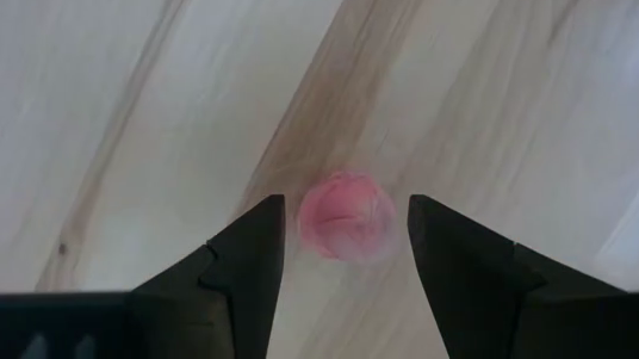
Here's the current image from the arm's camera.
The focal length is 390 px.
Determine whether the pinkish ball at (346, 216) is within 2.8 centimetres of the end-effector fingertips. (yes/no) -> Yes.
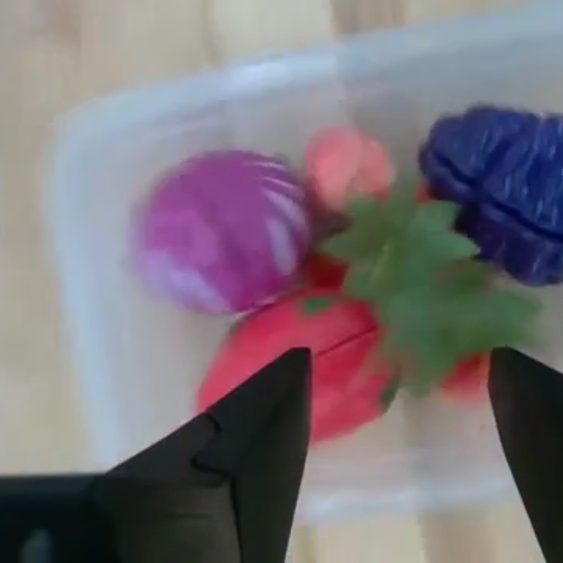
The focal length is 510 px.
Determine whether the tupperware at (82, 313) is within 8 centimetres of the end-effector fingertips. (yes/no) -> No.
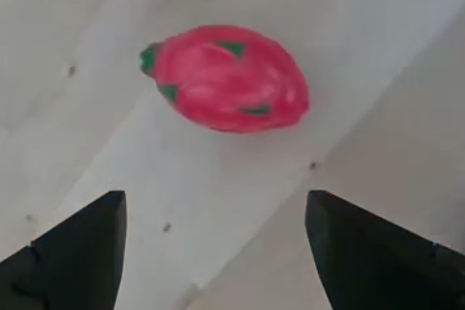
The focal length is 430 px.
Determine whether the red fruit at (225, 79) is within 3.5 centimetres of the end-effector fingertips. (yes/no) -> No.
